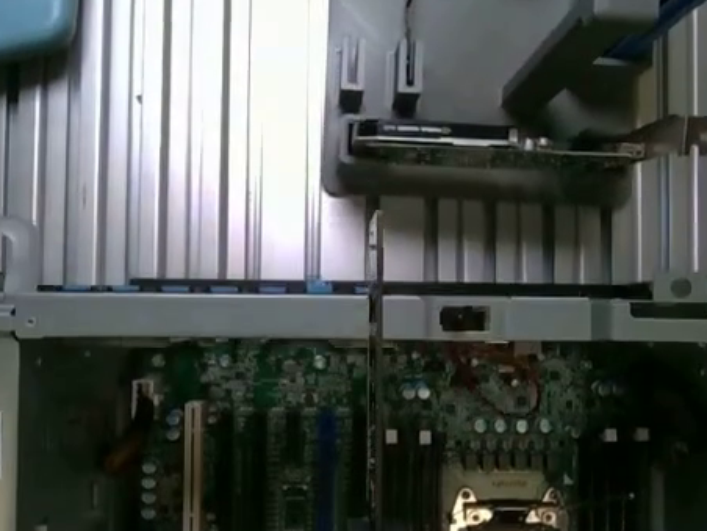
(1) I want to know how far pixel column 593, row 505 is from the camera. (Unit: inches) Roughly is fine. Just the number.
Solution: 15
(2) If I'm looking through this camera, how far away is pixel column 121, row 455? (Unit: inches) Roughly is fine. Just the number.
Solution: 12
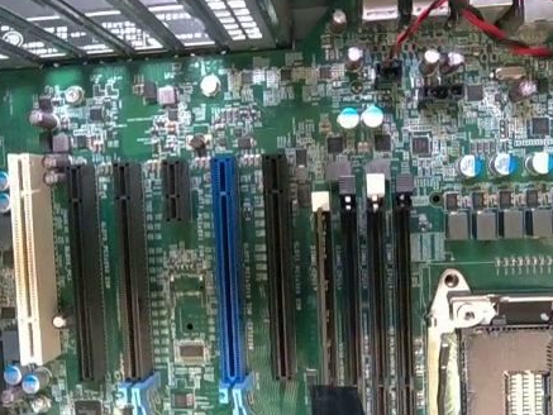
(3) I want to know how far pixel column 454, row 58 is from the camera. (Unit: inches) Roughly is fine. Just the number.
Solution: 7
(4) If I'm looking through this camera, how far away is pixel column 156, row 189? (Unit: inches) Roughly is fine. Just the number.
Solution: 8
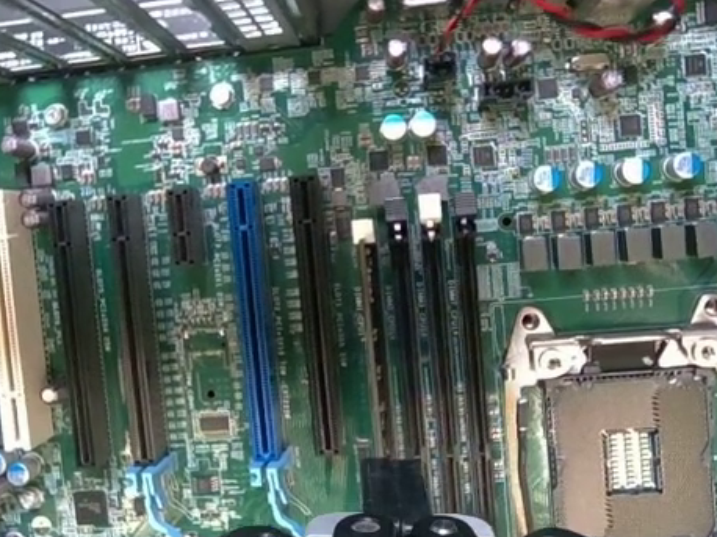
(5) I want to know how far pixel column 453, row 270 is from the camera. (Unit: inches) Roughly is fine. Just the number.
Solution: 8
(6) If I'm looking through this camera, how far away is pixel column 232, row 390? (Unit: inches) Roughly is fine. Just the number.
Solution: 8
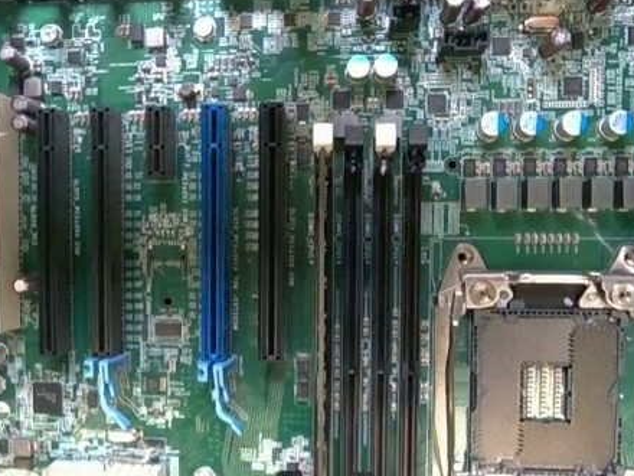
(7) I want to know how far pixel column 631, row 468 is from the camera. (Unit: inches) Roughly is fine. Just the number.
Solution: 8
(8) If I'm looking through this camera, how far away is pixel column 87, row 0? (Unit: inches) Roughly is fine. Just the number.
Solution: 8
